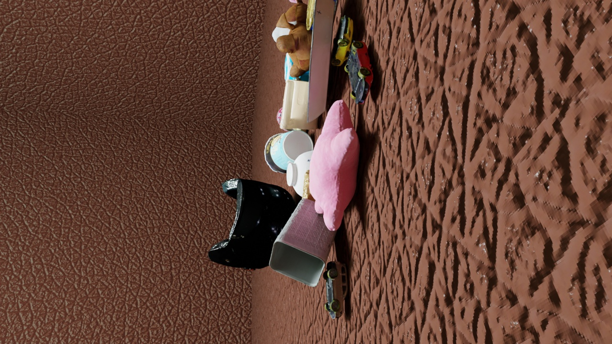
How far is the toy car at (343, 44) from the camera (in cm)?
73.7
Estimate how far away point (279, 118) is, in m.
1.199
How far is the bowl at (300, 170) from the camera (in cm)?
94.6
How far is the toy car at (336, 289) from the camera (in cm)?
71.3
